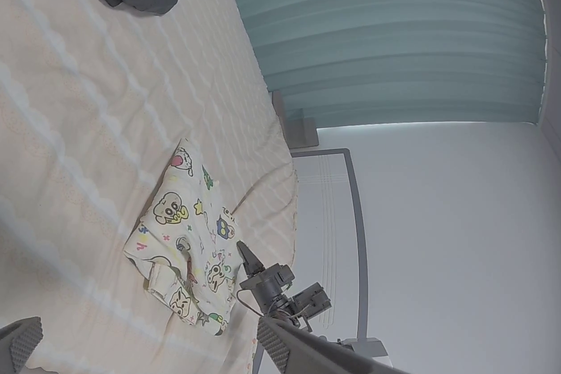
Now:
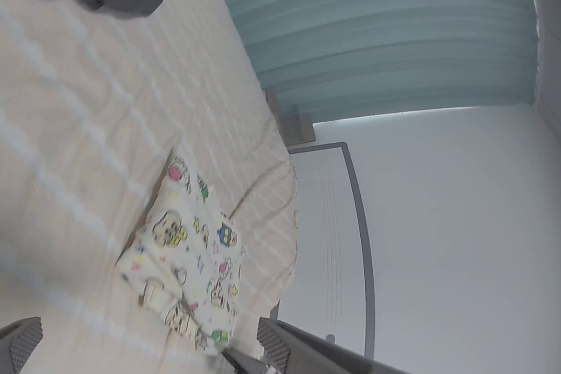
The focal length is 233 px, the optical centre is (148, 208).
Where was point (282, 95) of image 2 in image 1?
[287, 98]
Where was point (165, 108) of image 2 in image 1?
[176, 103]
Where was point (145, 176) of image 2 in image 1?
[155, 167]
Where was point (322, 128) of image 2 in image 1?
[326, 133]
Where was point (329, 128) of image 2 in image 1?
[333, 134]
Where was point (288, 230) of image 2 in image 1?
[287, 230]
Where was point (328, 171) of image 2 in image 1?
[330, 176]
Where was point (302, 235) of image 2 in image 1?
[300, 237]
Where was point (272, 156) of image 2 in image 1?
[275, 158]
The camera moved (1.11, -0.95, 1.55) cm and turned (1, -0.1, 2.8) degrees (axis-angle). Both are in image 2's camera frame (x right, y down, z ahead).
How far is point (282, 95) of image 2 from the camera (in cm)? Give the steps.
In image 1: (287, 98)
Lens distortion: too large to triangulate
Estimated depth ≈ 148.5 cm
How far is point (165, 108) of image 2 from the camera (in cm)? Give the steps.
In image 1: (176, 103)
Lens distortion: small
Without the rotation = (176, 103) rotated by (-1, 0.1, -2.8) degrees = (171, 107)
Parallax in x = 171 - 165 = 6 px, too small to triangulate
Estimated depth ≈ 35.6 cm
